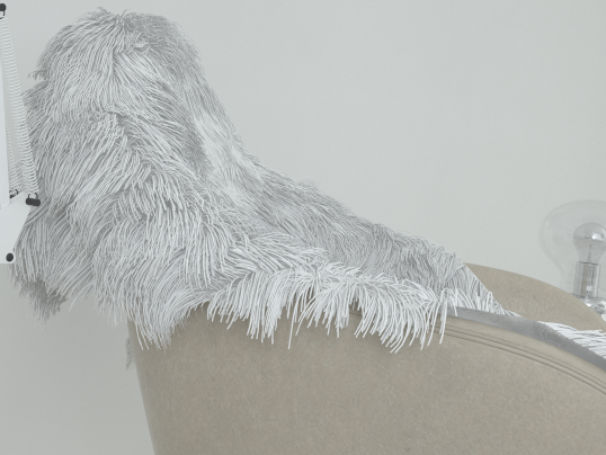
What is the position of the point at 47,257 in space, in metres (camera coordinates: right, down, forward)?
(-0.28, 0.03, 1.07)

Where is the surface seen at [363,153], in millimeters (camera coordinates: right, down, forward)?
(155, -192, 2607)

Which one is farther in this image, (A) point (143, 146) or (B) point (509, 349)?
(A) point (143, 146)

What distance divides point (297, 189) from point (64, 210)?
0.47m

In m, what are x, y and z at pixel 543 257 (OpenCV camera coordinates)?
(0.82, 0.10, 3.53)

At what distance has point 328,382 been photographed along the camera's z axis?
0.90 m

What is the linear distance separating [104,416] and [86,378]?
0.32ft

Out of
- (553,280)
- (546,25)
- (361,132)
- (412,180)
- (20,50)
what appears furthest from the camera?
(553,280)

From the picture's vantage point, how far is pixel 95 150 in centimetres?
103

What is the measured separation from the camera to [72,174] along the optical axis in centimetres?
103

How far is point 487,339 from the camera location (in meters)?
0.84

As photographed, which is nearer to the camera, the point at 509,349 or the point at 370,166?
the point at 509,349

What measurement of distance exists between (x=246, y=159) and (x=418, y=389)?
0.65 m

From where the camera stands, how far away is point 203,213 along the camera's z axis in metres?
0.96

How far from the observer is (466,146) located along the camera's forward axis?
9.93 feet

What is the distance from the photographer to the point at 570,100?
11.7ft

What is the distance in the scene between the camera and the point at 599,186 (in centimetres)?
385

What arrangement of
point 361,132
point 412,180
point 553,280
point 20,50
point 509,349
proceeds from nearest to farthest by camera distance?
point 509,349
point 20,50
point 361,132
point 412,180
point 553,280

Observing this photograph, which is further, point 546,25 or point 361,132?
point 546,25

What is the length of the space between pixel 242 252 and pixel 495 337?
23cm

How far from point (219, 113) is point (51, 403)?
779 millimetres

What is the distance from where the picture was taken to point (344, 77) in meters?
2.50

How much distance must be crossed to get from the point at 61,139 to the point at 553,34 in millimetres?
2650
